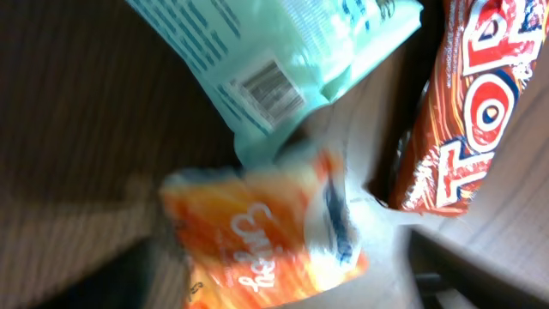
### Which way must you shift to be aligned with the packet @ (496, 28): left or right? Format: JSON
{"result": "right"}

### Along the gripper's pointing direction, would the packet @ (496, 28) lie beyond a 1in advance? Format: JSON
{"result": true}

